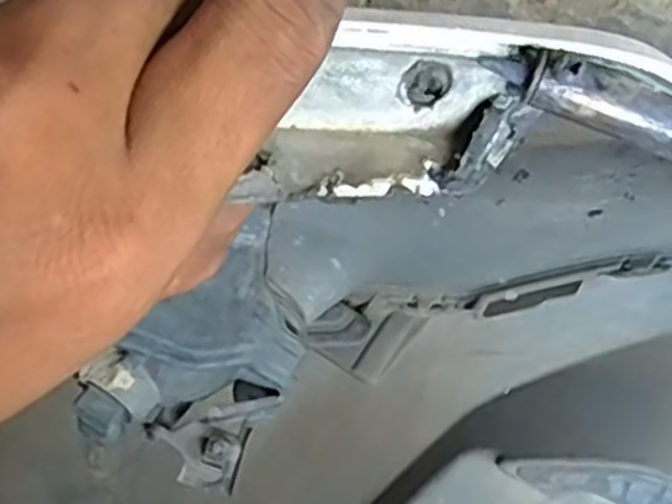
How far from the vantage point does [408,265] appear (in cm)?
47.7

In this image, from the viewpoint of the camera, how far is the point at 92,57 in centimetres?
10.9

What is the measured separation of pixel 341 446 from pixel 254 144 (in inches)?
17.83

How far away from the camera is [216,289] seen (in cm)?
39.2

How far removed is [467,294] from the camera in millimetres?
521

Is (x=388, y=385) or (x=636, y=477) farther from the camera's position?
(x=388, y=385)

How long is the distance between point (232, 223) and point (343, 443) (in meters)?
0.425

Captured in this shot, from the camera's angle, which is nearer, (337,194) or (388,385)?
(337,194)

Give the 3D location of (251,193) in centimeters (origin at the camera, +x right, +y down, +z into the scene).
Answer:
(-1.5, -1.1, 15.1)

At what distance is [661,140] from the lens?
6.01 inches

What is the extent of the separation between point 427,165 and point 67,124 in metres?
0.077

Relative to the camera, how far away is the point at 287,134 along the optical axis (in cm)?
15.9

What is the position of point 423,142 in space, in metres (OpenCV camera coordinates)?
(0.017, -0.022, 0.165)

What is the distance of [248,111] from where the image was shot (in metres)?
0.124

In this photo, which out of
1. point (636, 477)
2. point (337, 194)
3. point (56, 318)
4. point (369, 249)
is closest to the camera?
point (56, 318)

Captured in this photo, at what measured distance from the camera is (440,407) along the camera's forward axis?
553mm

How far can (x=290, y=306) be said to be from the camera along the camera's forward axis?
1.417 feet

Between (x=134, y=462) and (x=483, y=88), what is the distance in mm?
447

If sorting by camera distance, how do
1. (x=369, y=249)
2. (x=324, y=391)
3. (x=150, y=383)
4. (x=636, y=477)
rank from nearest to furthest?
1. (x=150, y=383)
2. (x=369, y=249)
3. (x=636, y=477)
4. (x=324, y=391)

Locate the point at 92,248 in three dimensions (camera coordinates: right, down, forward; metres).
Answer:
(-0.030, -0.001, 0.106)

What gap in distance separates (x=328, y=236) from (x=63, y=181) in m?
0.339

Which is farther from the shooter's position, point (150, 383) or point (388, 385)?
point (388, 385)

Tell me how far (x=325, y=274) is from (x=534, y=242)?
0.436ft
